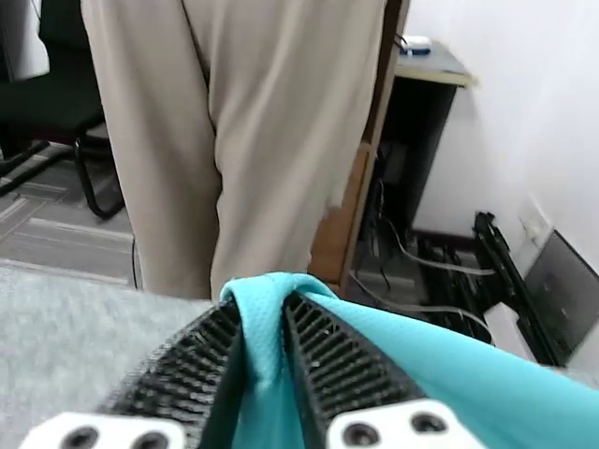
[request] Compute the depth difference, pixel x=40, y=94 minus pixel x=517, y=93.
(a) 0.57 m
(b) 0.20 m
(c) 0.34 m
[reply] (c) 0.34 m
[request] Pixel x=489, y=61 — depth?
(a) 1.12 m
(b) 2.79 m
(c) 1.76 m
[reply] (a) 1.12 m
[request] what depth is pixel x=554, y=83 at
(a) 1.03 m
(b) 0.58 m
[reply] (a) 1.03 m
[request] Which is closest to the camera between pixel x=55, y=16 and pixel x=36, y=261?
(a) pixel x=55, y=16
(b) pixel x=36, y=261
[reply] (b) pixel x=36, y=261
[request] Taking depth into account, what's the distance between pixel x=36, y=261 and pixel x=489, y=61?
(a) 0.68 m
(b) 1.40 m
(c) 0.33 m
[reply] (b) 1.40 m
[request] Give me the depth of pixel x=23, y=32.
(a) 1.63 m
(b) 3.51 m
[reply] (a) 1.63 m
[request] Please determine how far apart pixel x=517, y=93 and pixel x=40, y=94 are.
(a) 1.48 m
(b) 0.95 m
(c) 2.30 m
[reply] (a) 1.48 m
